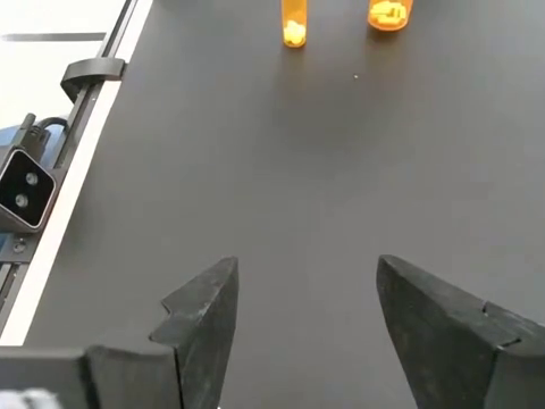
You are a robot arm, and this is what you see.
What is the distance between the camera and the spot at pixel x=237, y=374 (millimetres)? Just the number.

208

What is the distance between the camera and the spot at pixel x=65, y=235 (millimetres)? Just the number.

261

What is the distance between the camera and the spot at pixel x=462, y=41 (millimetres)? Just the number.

352

